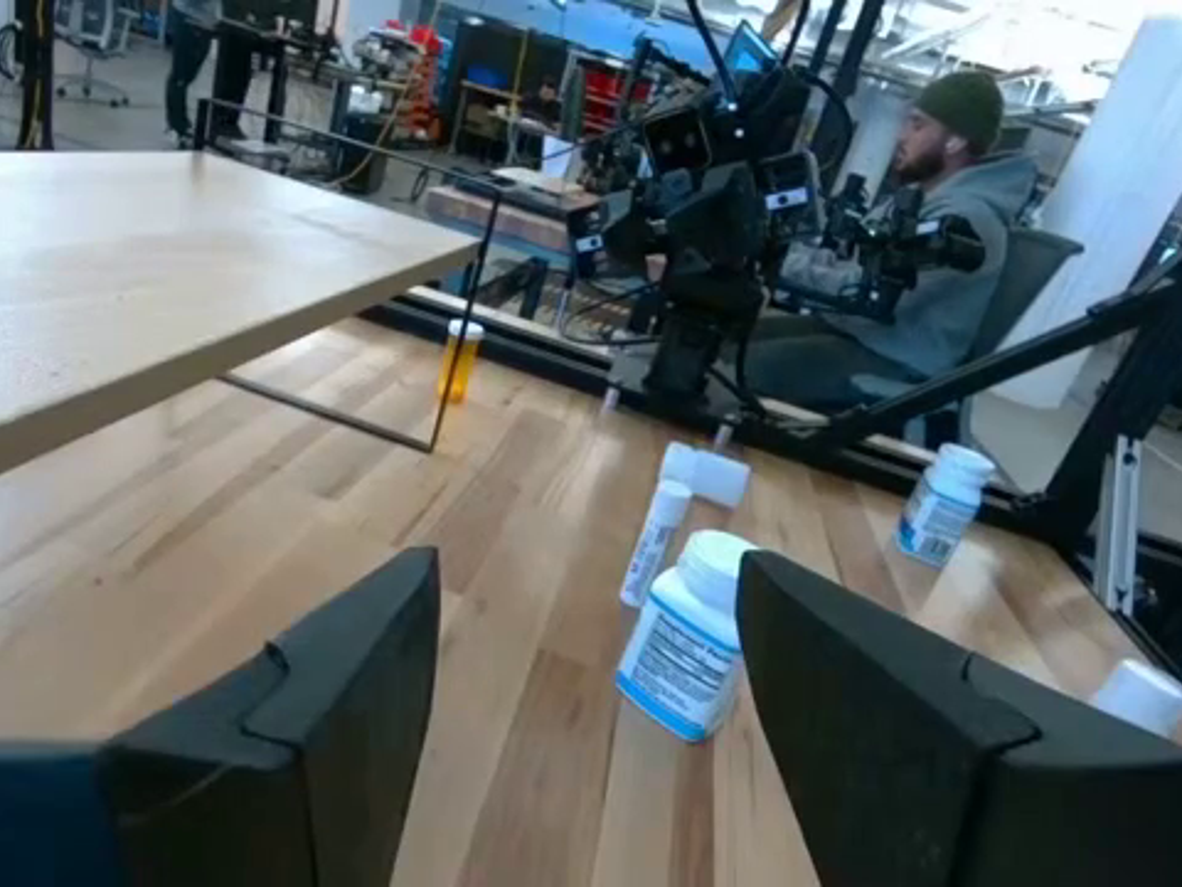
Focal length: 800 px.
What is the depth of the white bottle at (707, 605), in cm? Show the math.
Actual span: about 8.9 cm
Endpoints: (660, 720), (735, 538)
Span in the image = sqrt((735 - 660)^2 + (720 - 538)^2) = 197 px
Distance from the camera = focal length * actual span / span in the image = 800 * 8.9 / 197 = 36.1 cm
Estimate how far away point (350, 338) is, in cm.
72.0
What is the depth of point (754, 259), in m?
0.584
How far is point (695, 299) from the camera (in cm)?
71.4
